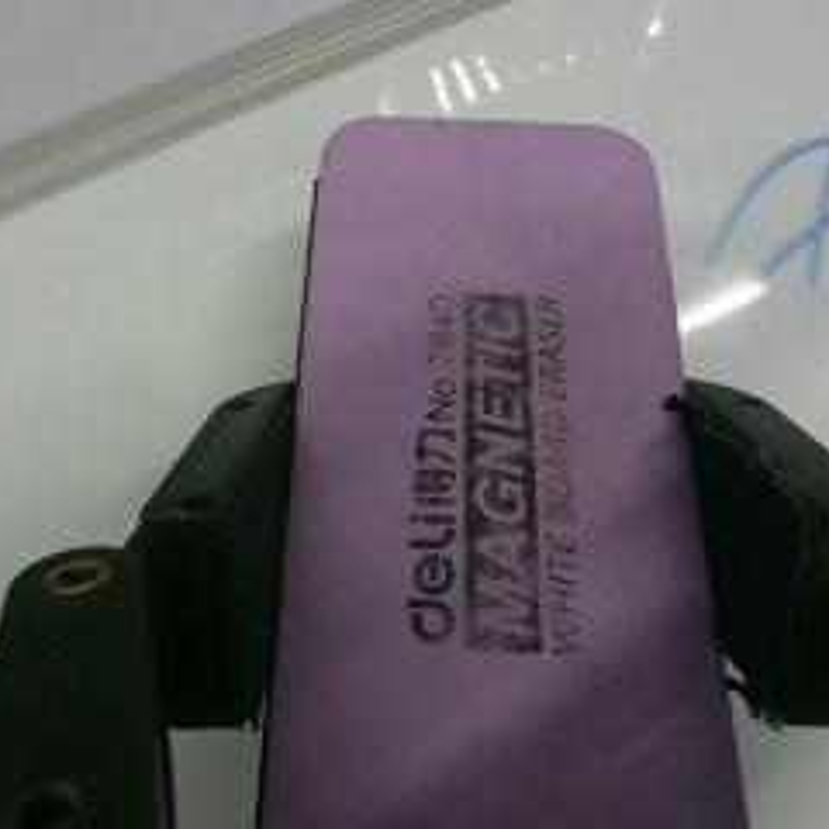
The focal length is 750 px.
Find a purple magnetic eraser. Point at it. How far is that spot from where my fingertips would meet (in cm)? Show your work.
Where the fingertips would meet: at (482, 458), depth: about 11.2 cm
Purple magnetic eraser: at (499, 696), depth: about 7.4 cm
Forward = object depth - fingertip depth = 7.4 - 11.2 = -3.8 cm
Right of the fingertips: about -0.2 cm
Down from the fingertips: about 2.1 cm
Distance = sqrt(forward^2 + right^2 + down^2) = sqrt((-3.8)^2 + (-0.2)^2 + 2.1^2) = 4.3 cm
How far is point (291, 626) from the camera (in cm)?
7.6
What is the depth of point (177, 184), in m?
0.150
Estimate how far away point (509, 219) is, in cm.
9.5
